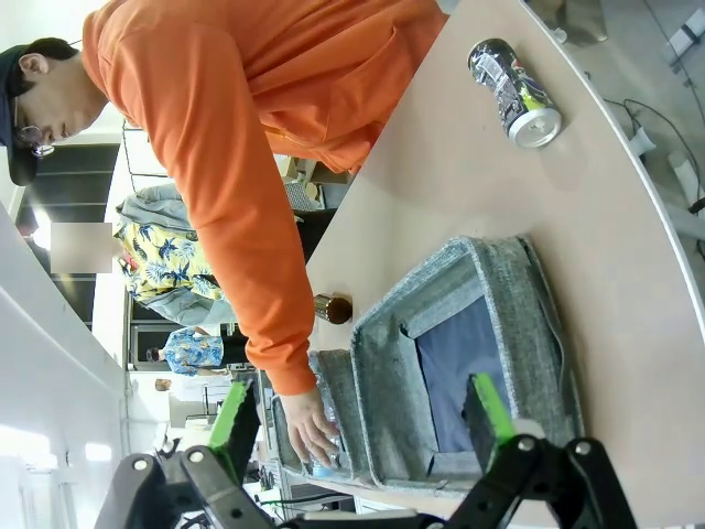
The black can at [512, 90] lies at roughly 30.2 cm from the camera.
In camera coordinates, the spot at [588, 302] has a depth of 28.7 cm.
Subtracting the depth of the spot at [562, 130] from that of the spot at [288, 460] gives 77.0 cm.
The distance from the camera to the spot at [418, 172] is 53.8 cm.
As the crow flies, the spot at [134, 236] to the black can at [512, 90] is 129.9 cm.
